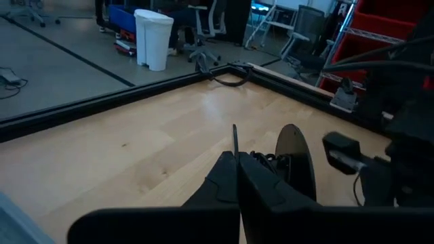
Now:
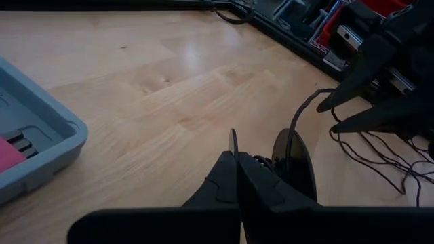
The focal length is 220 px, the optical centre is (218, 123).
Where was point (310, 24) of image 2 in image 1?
[320, 55]
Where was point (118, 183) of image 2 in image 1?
out of view
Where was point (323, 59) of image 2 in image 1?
[330, 103]
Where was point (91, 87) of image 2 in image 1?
[89, 200]
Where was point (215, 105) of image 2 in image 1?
hidden
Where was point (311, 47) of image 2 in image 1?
[317, 92]
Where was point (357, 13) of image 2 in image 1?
moved
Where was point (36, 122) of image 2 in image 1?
out of view
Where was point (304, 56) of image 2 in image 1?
[311, 102]
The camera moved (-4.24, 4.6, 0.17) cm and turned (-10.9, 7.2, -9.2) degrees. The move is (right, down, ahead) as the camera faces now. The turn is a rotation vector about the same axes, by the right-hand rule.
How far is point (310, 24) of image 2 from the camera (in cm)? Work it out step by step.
Match in image 1: (320, 55)
Lens distortion: small
With the camera's turn undone = (320, 55) rotated by (10.9, -7.2, 9.2) degrees = (307, 27)
Parallax in x = 307 - 310 = -3 px, too small to triangulate
Depth ~ 289.2 cm
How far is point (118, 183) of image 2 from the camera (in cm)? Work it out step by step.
Match in image 1: out of view, so can't triangulate
Depth ~ 15.1 cm
